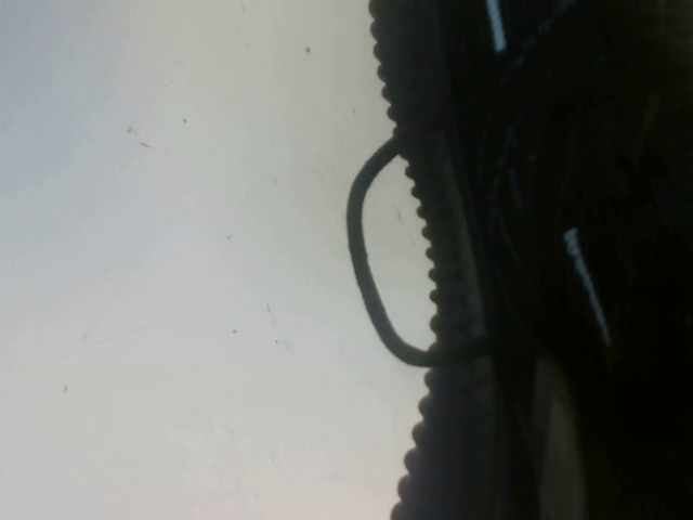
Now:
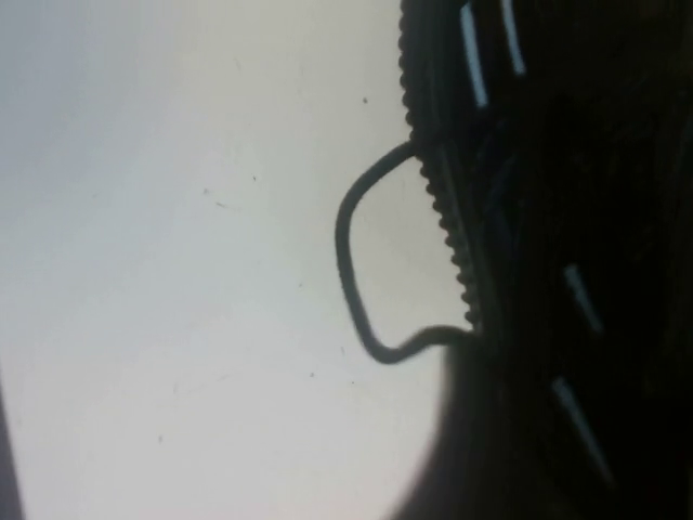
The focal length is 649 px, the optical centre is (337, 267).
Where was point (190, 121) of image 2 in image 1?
[115, 54]
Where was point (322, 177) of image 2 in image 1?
[256, 129]
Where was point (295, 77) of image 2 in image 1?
[234, 20]
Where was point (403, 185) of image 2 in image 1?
[340, 146]
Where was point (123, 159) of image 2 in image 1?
[38, 88]
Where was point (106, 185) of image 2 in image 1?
[17, 115]
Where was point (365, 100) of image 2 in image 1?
[308, 49]
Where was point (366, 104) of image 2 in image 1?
[309, 54]
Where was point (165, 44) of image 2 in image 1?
out of view
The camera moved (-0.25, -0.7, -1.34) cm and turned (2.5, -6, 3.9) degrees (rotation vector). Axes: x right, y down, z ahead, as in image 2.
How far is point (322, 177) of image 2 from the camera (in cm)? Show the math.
In image 1: (256, 129)
Lens distortion: small
Corrected for the turn = (256, 129) rotated by (-2.5, 6, -3.9) degrees = (317, 163)
Parallax in y = 163 - 177 = -14 px
Pixels from centre = 163 - 267 = -104 px
Depth = (focal length * move down - pixels from centre * move ahead) / parallax = (649 * (-0.7) - (-104) * (-1.34)) / (-14) = (-454.3 - 139.36) / (-14) = -593.66 / (-14) = 42.4 cm
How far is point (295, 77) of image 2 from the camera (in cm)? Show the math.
In image 1: (234, 20)
Lens distortion: small
Corrected for the turn = (234, 20) rotated by (-2.5, 6, -3.9) degrees = (289, 60)
Parallax in y = 60 - 77 = -17 px
Pixels from centre = 60 - 267 = -207 px
Depth = (focal length * move down - pixels from centre * move ahead) / parallax = (649 * (-0.7) - (-207) * (-1.34)) / (-17) = (-454.3 - 277.38) / (-17) = -731.68 / (-17) = 43.0 cm
